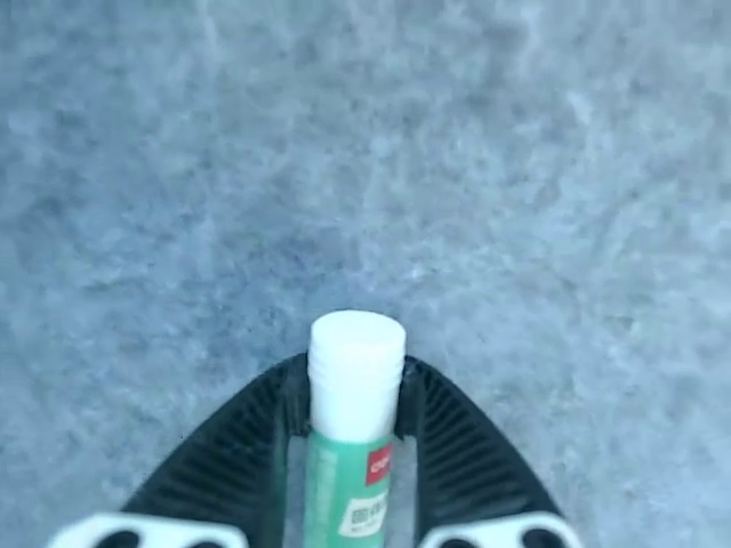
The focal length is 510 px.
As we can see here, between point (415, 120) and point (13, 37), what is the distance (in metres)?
0.082

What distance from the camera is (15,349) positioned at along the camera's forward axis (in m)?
0.125

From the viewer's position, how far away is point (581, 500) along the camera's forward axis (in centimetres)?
13.3

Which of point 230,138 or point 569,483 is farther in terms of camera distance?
point 569,483

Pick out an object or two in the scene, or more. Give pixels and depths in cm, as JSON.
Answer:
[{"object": "green glue stick", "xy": [352, 458], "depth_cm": 11.2}]

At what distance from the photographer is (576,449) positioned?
12.8 cm

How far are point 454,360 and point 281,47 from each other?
76 millimetres

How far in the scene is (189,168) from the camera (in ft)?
0.355

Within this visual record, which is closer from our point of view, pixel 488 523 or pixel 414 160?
pixel 488 523

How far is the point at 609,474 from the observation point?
0.130m

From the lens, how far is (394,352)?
10.7 cm

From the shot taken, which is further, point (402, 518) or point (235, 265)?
point (402, 518)

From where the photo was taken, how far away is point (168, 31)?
10.0cm

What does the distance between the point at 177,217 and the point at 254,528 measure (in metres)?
0.066

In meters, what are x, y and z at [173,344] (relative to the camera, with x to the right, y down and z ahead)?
(-0.049, 0.017, 0.122)

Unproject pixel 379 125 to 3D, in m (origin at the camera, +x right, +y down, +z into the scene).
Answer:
(0.000, -0.030, 0.103)

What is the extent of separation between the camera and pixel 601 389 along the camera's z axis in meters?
0.122

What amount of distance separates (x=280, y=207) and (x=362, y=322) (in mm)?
31
